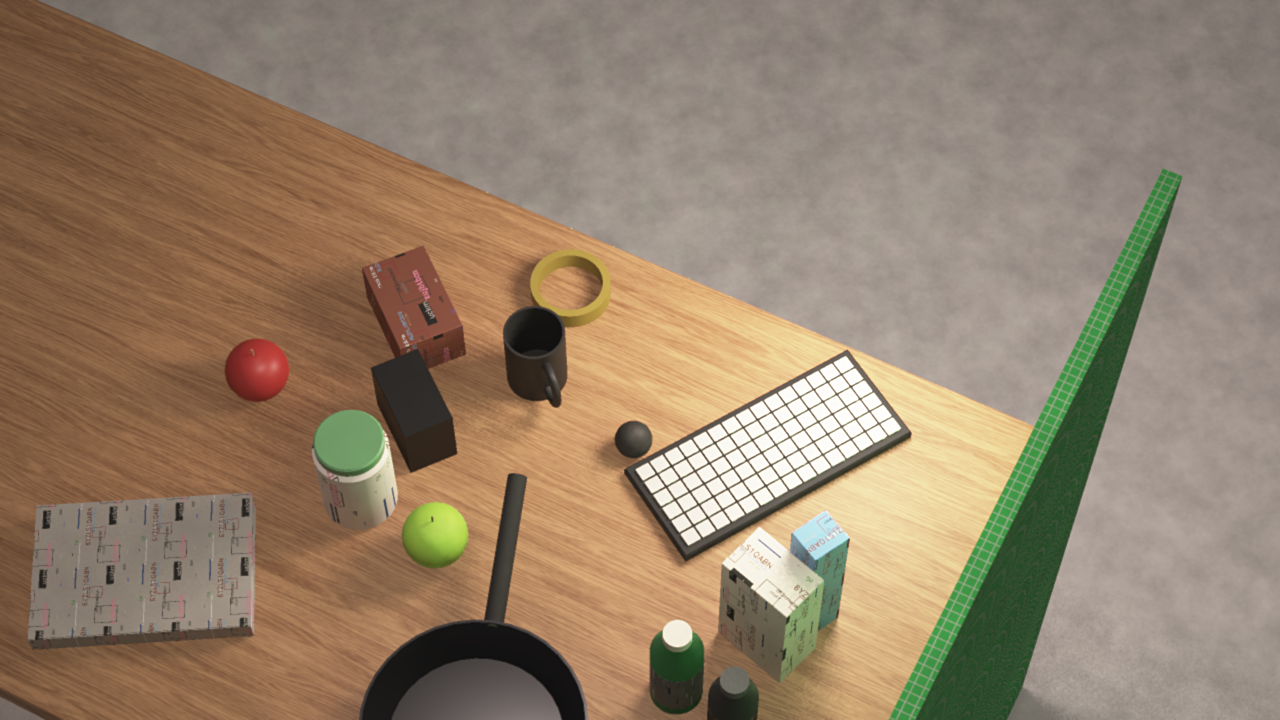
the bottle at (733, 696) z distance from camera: 2.52 m.
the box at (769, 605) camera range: 2.54 m.
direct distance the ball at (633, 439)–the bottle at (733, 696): 0.37 m.
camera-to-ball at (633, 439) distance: 2.78 m.
